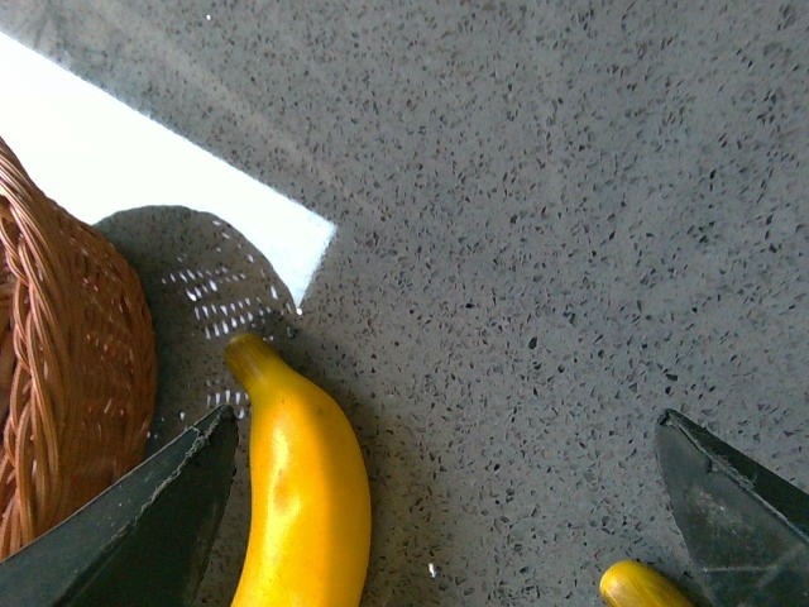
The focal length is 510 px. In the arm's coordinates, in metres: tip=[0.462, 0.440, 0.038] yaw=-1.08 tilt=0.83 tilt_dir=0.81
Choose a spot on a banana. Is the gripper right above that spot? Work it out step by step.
Banana: pixel (310, 517)
Spot straight below the gripper: (500, 429)
Gap right in the picture ≈ -0.054 m
Gap up in the picture ≈ -0.027 m
Picture right, in the arm's axes = (cos(yaw), sin(yaw)) = (cos(-1.08), sin(-1.08)) = (0.471, -0.882)
Picture up, in the arm's axes = (-sin(yaw), cos(yaw)) = (0.882, 0.471)
Move = gap right × picture right + gap up × picture up = -0.054 × (0.471, -0.882) + (-0.027) × (0.882, 0.471) = (-0.049, 0.035) m
New position = tip + move = (0.462, 0.440) + (-0.049, 0.035) = (0.413, 0.475) m
Distance to move = √((-0.049)² + 0.035²) = 0.060 m
Lined up (within 0.02 m)? 0.060 ≥ 0.02, so no
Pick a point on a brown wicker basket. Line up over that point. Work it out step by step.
Brown wicker basket: pixel (77, 335)
Spot straight below the gripper: (500, 429)
Gap right in the picture ≈ -0.127 m
Gap up in the picture ≈ 0.027 m
Picture right, in the arm's axes = (cos(yaw), sin(yaw)) = (cos(-1.08), sin(-1.08)) = (0.471, -0.882)
Picture up, in the arm's axes = (-sin(yaw), cos(yaw)) = (0.882, 0.471)
Move = gap right × picture right + gap up × picture up = -0.127 × (0.471, -0.882) + 0.027 × (0.882, 0.471) = (-0.036, 0.125) m
New position = tip + move = (0.462, 0.440) + (-0.036, 0.125) = (0.426, 0.565) m
Distance to move = √((-0.036)² + 0.125²) = 0.130 m
Lined up before moving (within 0.02 m)? 0.130 ≥ 0.02, so no
